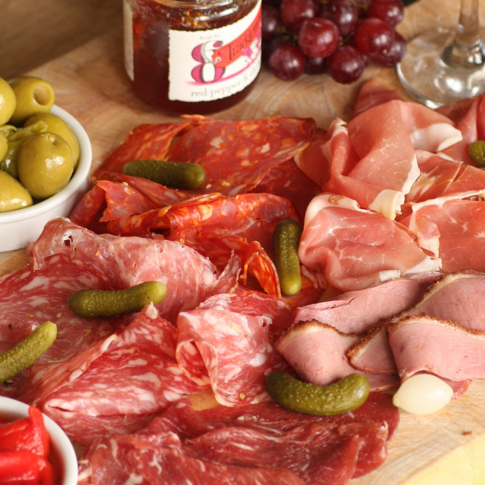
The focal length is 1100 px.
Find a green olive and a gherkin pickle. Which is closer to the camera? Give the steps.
Green olive: at (44, 164), depth ≈ 49.5 cm
Gherkin pickle: at (318, 394), depth ≈ 44.7 cm
Compare the depths: 44.7 < 49.5
Closer: gherkin pickle
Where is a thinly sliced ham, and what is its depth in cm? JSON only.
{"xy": [357, 245], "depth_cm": 50.8}
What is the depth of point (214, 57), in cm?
54.8
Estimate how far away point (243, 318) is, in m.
0.47
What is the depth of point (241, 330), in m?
0.47
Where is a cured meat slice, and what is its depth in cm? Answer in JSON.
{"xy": [138, 264], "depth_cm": 47.8}
